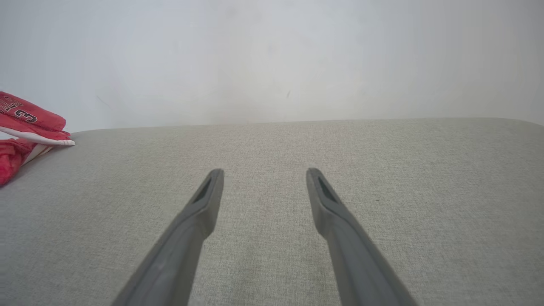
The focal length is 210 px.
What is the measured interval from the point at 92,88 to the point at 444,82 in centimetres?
89.9

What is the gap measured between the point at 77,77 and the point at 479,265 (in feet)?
2.882

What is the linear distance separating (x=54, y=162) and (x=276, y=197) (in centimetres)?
38.4

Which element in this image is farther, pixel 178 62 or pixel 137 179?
pixel 178 62

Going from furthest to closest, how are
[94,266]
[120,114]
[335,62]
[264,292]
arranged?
[120,114] > [335,62] > [94,266] > [264,292]

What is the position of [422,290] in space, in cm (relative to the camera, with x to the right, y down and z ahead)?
(9.5, 8.8, 12.8)

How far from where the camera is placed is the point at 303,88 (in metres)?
0.491

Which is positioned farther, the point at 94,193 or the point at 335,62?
the point at 335,62

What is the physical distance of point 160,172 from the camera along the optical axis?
262mm

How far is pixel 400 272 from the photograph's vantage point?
0.138m

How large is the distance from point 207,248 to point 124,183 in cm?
15.7

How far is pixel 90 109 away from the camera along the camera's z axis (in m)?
0.629

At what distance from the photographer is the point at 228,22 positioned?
1.447 ft

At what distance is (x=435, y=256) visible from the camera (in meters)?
0.144

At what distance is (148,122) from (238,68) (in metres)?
0.332

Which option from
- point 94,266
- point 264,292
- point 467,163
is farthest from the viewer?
point 467,163

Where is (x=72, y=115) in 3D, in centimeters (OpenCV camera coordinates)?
(-65.2, -11.7, 65.5)

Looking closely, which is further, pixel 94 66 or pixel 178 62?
pixel 94 66

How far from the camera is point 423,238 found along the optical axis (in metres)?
0.156

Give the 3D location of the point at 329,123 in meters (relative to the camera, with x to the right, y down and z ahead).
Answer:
(0.096, -0.048, 0.355)

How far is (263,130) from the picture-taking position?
354 millimetres

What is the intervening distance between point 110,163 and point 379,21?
52.6cm

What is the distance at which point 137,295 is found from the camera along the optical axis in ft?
0.168
